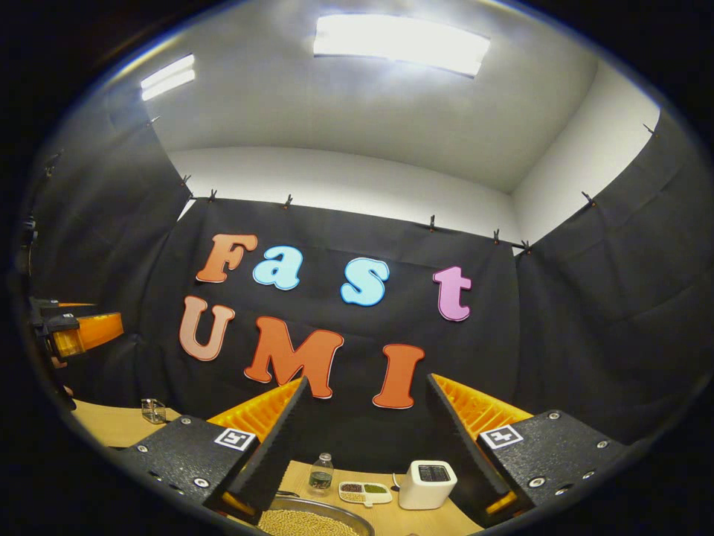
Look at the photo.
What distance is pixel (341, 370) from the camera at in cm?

80.5 cm, roughly.

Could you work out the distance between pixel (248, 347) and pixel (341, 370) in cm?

Close to 38.6 cm.

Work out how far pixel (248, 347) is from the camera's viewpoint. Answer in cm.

That's 85.4 cm.

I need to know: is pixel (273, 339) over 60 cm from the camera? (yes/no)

yes

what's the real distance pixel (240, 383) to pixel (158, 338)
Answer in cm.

My estimate is 44.5 cm.

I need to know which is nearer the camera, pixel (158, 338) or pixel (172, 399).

It looks like pixel (172, 399) is nearer.

